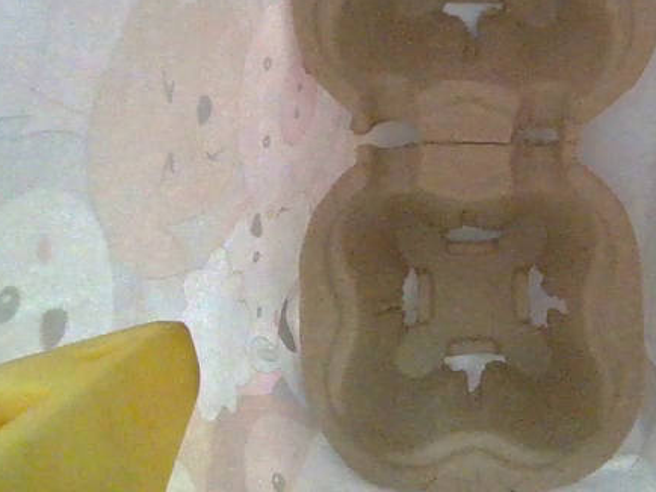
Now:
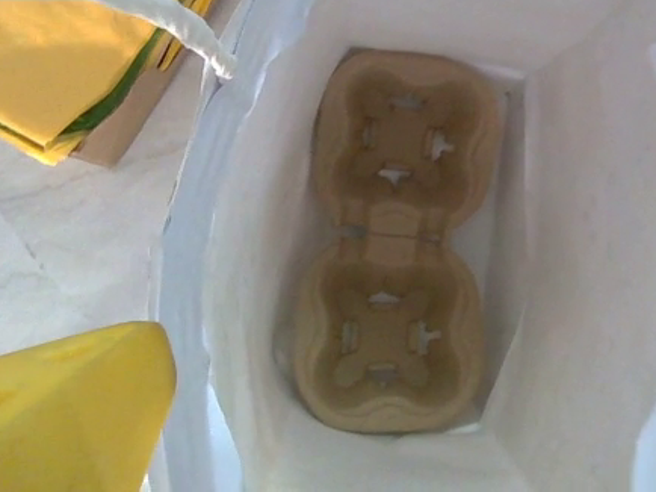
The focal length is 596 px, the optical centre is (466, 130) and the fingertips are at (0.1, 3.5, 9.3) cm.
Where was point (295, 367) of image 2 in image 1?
[309, 384]
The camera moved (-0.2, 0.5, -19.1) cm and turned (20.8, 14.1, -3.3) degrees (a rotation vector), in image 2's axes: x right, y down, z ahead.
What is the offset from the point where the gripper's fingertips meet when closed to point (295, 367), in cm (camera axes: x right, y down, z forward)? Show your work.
Same point in image 1: (309, 384)
Lens distortion: small
With the camera's turn undone = (309, 384) rotated by (-20.8, -14.1, 3.3) degrees = (28, 746)
Parallax in y = 746 - 367 = 379 px
Pixels from centre = 746 - 130 = 616 px
Depth = (focal length * move down - pixels from centre * move ahead) / parallax = (596 * 0.5 - 616 * (-19.1)) / 379 = (298 - (-11765.6)) / 379 = 12063.6 / 379 = 31.8 cm
Right of the camera = (x - centre x) * depth / focal length = (295 - 466) * 31.8 / 596 = -9.1 cm
Down from the camera = (y - centre y) * depth / focal length = (367 - 130) * 31.8 / 596 = 12.6 cm
Offset = (right, down, depth) - fingertips = (-9.1, 12.6, 31.8) - (0.1, 3.5, 9.3) = (-9.2, 9.1, 22.5) cm
Between the fingers? no
